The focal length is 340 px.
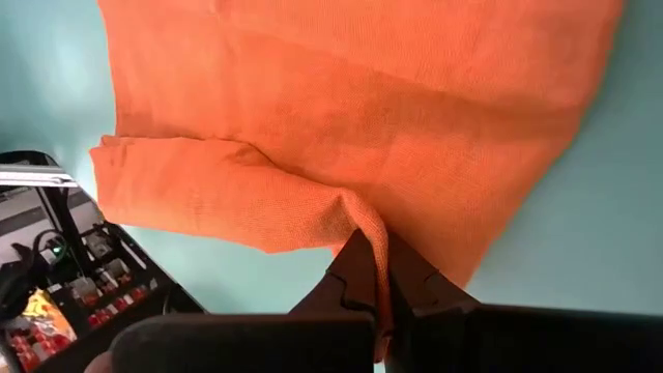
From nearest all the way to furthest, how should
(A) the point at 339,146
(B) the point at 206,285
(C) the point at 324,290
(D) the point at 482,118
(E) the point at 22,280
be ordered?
(C) the point at 324,290 → (D) the point at 482,118 → (A) the point at 339,146 → (B) the point at 206,285 → (E) the point at 22,280

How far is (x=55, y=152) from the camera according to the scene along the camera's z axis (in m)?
0.436

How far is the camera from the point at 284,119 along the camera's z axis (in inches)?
5.85

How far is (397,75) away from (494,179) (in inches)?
1.79

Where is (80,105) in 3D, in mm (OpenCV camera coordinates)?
(-239, -77, 310)

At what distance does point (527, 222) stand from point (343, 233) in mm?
64

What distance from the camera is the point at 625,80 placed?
0.077 metres

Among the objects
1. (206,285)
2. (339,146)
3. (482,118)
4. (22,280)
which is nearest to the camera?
(482,118)

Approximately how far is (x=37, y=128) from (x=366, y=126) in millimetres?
503

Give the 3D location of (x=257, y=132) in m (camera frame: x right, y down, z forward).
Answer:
(-0.038, -0.027, 0.161)

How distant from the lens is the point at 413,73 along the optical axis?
0.352ft

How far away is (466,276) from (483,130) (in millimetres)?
53

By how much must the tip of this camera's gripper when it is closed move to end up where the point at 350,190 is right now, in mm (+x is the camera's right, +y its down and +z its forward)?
(-5, -18, 25)

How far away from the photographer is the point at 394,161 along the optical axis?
123 millimetres

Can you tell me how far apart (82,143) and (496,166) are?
0.409 meters

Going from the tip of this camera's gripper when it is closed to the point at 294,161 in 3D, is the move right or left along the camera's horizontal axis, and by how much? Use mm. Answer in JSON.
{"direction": "left", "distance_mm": 30}

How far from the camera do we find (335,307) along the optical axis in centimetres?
6.1

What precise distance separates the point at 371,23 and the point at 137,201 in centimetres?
16.6

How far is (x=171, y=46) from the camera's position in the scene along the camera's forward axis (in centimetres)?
17.3

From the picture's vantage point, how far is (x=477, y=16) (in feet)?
0.295

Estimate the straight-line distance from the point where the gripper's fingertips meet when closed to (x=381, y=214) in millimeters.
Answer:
22

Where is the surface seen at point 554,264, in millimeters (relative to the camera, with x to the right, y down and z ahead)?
(68, 24, 105)

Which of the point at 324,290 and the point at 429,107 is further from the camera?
the point at 429,107

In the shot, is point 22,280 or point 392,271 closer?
point 392,271

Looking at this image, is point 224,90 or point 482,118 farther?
point 224,90

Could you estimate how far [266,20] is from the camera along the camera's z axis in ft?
0.442

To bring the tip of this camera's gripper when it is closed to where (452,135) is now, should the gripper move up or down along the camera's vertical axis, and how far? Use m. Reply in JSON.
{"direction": "up", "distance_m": 0.036}
